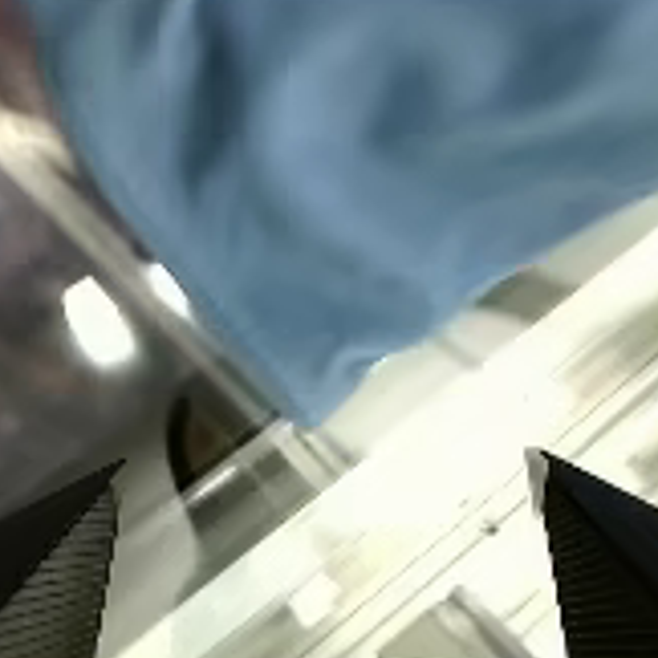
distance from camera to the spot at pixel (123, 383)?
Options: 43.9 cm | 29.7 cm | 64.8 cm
29.7 cm
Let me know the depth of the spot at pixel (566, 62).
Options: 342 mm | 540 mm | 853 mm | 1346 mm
342 mm
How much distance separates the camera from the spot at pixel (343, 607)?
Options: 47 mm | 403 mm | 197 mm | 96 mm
403 mm
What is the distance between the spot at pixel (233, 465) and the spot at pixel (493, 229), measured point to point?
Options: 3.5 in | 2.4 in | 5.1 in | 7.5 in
5.1 in
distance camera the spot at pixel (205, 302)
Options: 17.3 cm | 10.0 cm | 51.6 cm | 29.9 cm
29.9 cm
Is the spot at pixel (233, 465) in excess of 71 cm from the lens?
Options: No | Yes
No
